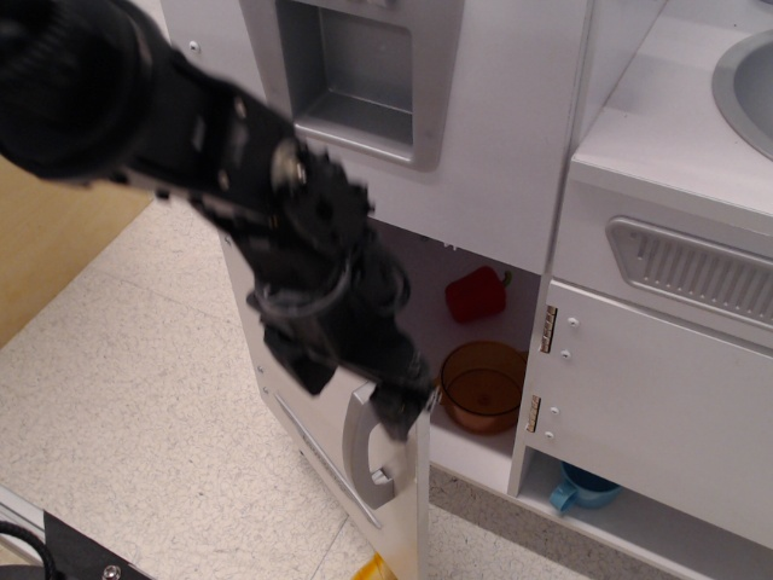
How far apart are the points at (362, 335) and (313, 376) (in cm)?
6.7
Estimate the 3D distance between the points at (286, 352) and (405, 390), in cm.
6.5
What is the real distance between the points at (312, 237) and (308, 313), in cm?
4.3
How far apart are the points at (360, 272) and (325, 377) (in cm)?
10.5
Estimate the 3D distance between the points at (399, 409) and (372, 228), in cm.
8.0
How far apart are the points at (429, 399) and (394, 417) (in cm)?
1.9
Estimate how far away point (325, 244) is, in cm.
25.9
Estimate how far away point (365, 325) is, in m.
0.322
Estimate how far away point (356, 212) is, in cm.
27.8
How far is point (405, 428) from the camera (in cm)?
34.0
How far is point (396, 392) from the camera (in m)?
0.322
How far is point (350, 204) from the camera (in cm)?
27.2
